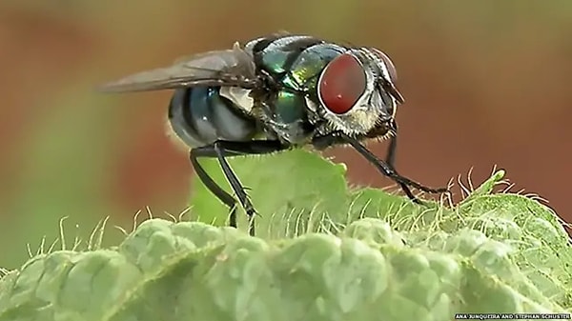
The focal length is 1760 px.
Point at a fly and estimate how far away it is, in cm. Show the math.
Position in the image: (279, 105)
Edges: (102, 88), (402, 102)
Size in the image = √((402 - 102)² + (102 - 88)²) = 300 px
Physical size ≈ 1.0 cm
Depth = focal length × physical size / size in the image = 1760 × 1.0 / 300 = 5.9 cm
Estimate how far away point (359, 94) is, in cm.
6.0
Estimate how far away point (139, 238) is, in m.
0.044
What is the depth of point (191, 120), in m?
0.062
